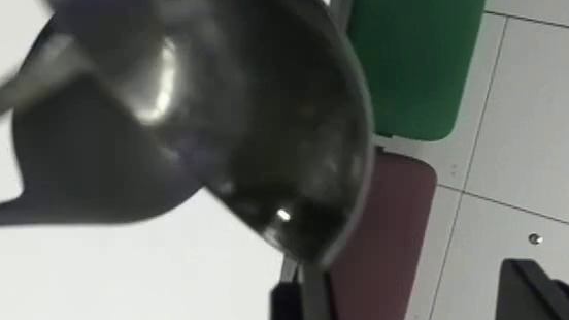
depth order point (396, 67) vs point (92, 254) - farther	Point (396, 67).
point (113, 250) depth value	63 centimetres.
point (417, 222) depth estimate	141 centimetres.
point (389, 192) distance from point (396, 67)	24 centimetres.
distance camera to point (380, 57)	139 centimetres.
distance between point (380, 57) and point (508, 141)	38 centimetres.
